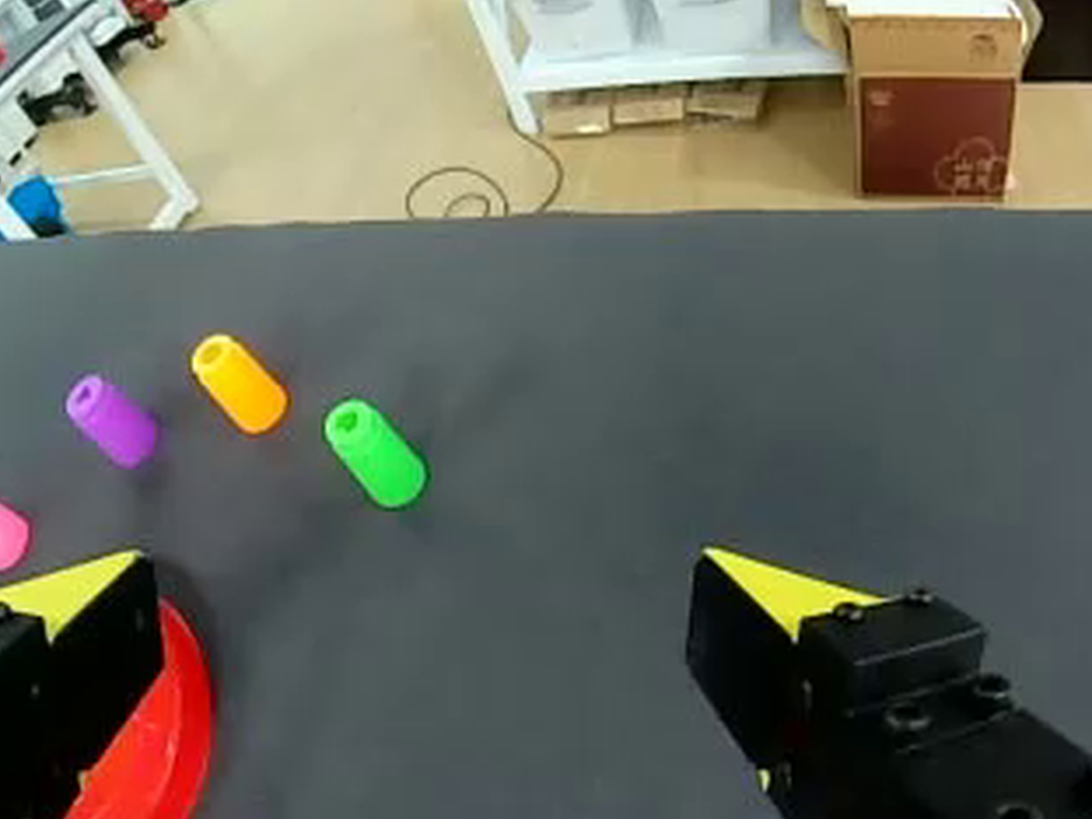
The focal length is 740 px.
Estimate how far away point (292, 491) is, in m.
0.377
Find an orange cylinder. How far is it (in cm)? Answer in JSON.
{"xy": [229, 372], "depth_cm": 39.2}
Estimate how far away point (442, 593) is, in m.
0.306
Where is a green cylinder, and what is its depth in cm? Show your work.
Position in the image: (362, 435)
Edge pixels: (339, 408), (411, 498)
Size in pixels = √((411 - 339)² + (498 - 408)²) = 115 px
Real size ≈ 5.4 cm
Distance = focal length × real size / size in pixels = 740 × 5.4 / 115 = 34.7 cm
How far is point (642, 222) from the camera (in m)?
0.410
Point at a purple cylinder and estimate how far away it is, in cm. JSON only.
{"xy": [106, 414], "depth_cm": 40.3}
